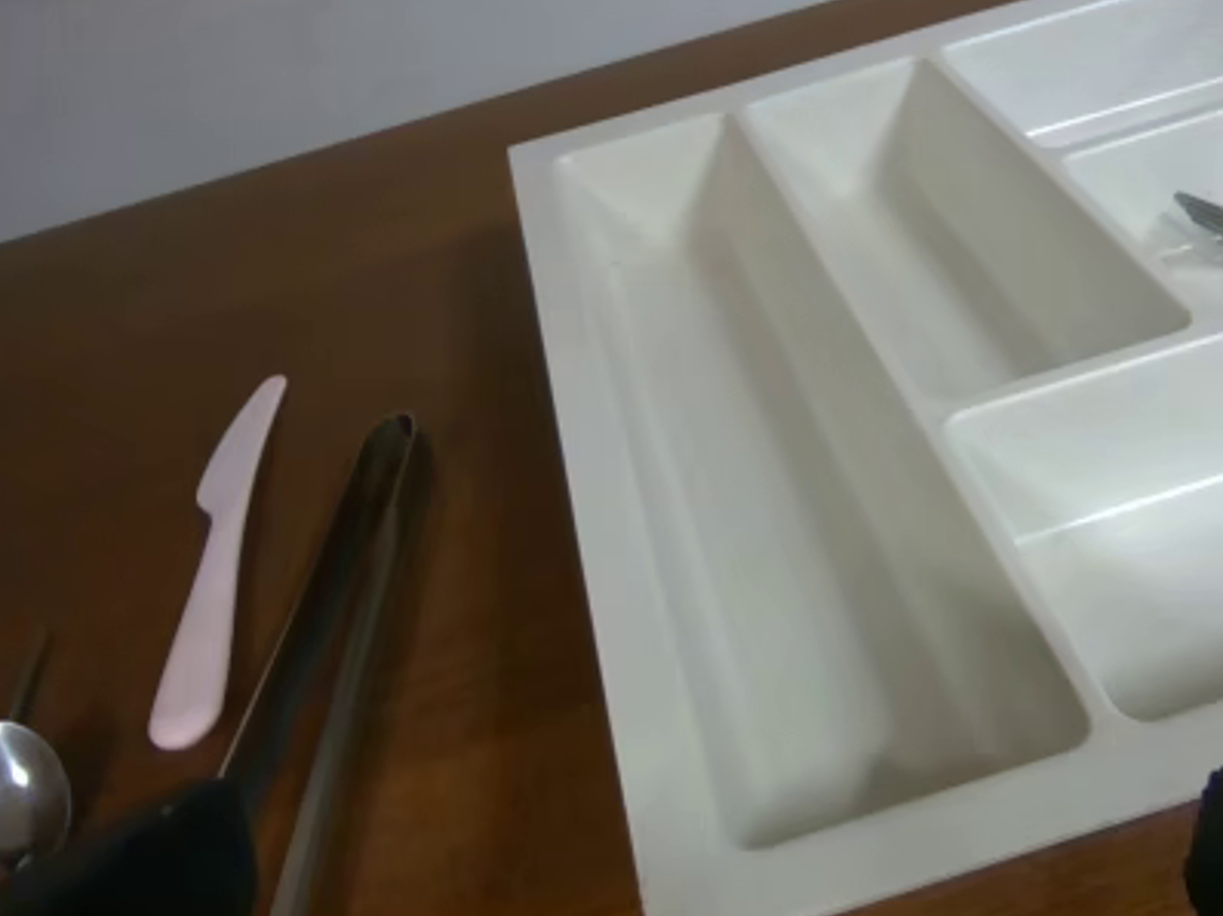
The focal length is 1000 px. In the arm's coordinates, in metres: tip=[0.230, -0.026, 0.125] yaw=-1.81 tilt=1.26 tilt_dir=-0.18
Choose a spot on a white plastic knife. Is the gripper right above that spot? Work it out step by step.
White plastic knife: pixel (188, 699)
Going straight down, the gripper lands: below the image
Gap right in the image ≈ -0.186 m
Gap up in the image ≈ 0.116 m
Image right, in the arm's axes = (cos(yaw), sin(yaw)) = (cos(-1.81), sin(-1.81)) = (-0.237, -0.972)
Image up, in the arm's axes = (-sin(yaw), cos(yaw)) = (0.972, -0.237)
Move = gap right × image right + gap up × image up = -0.186 × (-0.237, -0.972) + 0.116 × (0.972, -0.237) = (0.157, 0.153) m
Goal = tip + move = (0.230, -0.026) + (0.157, 0.153) = (0.387, 0.127) m
Distance to move = √(0.157² + 0.153²) = 0.219 m
Lined up (within 0.02 m)? 0.219 ≥ 0.02, so no
